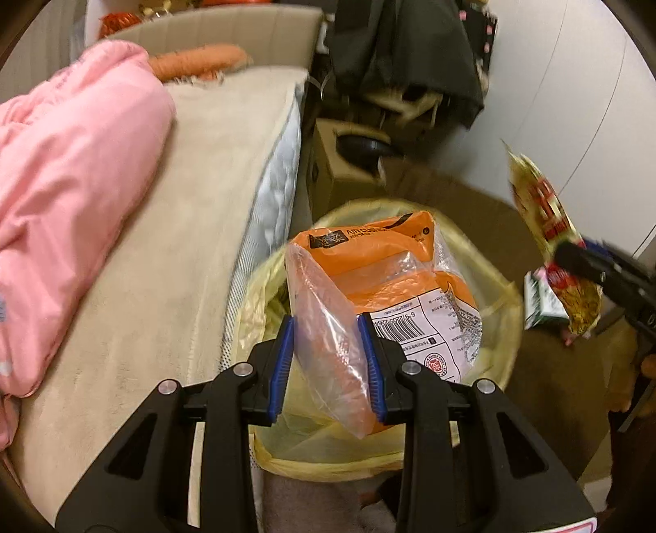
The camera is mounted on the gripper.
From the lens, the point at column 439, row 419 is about 5.3 centimetres away.
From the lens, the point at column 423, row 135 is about 110.3 centimetres away.
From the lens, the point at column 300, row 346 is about 11.4 centimetres away.
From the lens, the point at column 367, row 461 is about 13.3 centimetres away.
